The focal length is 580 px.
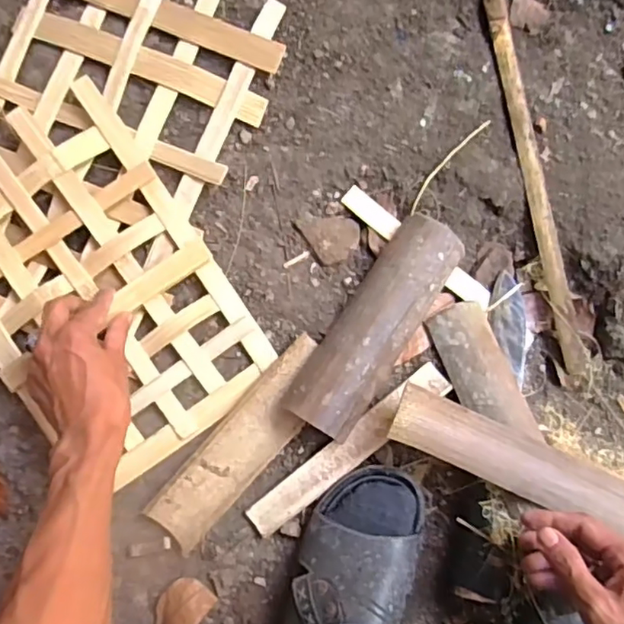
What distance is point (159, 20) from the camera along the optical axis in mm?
606

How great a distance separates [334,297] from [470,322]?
0.451ft

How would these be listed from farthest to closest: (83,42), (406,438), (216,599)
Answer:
(83,42) > (216,599) > (406,438)

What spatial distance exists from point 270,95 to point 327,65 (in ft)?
0.210

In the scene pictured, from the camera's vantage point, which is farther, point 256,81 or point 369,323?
point 256,81

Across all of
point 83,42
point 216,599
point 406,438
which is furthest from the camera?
point 83,42

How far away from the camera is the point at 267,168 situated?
0.606m

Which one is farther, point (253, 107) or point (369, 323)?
point (253, 107)

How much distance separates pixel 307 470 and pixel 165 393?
15.7cm

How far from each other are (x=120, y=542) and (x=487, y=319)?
16.62 inches

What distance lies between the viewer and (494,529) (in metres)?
0.500

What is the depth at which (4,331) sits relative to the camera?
580 mm

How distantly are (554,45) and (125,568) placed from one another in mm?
667

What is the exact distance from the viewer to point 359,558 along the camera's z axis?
1.648ft

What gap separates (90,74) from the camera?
60.9 centimetres

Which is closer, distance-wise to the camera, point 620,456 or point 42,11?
point 620,456

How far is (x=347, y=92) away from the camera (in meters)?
0.599

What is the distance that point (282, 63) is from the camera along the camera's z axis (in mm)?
603

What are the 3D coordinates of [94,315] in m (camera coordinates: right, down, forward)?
(-0.187, 0.005, 0.520)

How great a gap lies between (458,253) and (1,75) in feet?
1.592

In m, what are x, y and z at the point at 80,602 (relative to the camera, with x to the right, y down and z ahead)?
(-0.145, 0.183, 0.367)

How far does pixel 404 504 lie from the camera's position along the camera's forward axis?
520 mm

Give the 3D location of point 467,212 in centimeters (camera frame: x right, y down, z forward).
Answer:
(15.9, -10.1, 59.1)
